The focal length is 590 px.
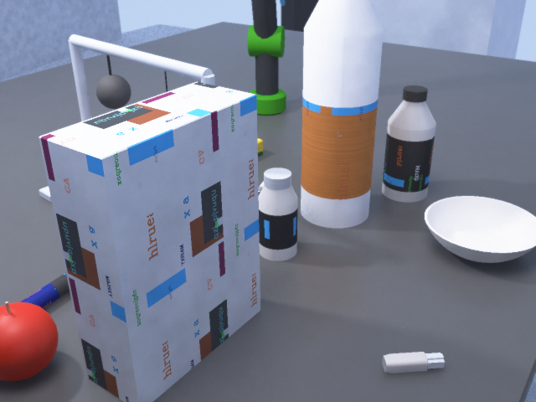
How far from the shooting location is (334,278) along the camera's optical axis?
0.63m

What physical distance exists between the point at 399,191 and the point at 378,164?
12.2 cm

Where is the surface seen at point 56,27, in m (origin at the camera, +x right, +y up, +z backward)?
(-1.851, 1.521, -5.169)

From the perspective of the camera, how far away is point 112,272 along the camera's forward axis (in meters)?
0.41

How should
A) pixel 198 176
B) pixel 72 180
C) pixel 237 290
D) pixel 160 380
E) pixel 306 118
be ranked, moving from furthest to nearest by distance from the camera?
1. pixel 306 118
2. pixel 237 290
3. pixel 160 380
4. pixel 198 176
5. pixel 72 180

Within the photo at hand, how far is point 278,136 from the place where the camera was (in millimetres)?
1005

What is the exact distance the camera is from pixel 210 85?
0.51 meters

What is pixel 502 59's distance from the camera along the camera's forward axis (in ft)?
4.73

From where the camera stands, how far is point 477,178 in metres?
0.85

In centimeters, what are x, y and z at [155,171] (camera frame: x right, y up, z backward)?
(-7.8, 2.1, -41.2)

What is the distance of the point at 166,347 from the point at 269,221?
0.21 m

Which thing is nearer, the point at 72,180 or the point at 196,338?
the point at 72,180

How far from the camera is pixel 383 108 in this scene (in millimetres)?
1128

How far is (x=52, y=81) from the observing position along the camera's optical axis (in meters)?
1.31

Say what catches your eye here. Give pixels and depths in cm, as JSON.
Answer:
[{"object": "bottle", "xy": [278, 216], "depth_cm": 63.8}]

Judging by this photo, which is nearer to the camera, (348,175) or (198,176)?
(198,176)

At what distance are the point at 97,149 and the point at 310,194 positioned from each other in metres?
0.38

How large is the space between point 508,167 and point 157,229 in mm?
637
